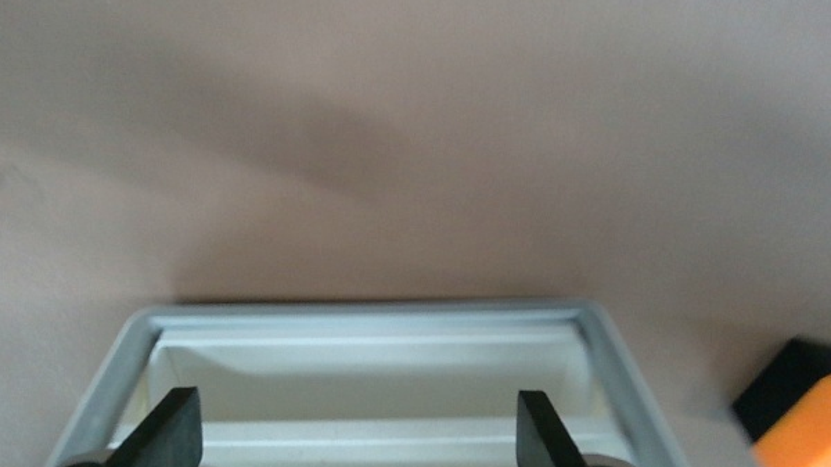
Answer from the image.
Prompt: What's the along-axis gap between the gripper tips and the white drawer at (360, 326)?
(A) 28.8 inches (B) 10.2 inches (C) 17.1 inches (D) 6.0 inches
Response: D

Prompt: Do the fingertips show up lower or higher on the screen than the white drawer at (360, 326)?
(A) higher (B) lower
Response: B

